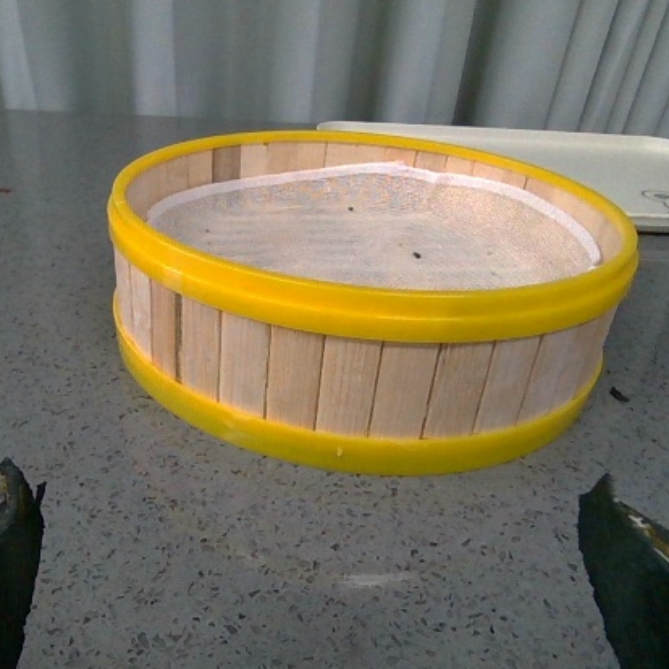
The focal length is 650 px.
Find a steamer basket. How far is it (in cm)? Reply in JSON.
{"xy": [302, 369], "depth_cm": 20.8}
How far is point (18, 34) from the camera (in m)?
0.671
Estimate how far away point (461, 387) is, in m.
0.205
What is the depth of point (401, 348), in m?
0.197
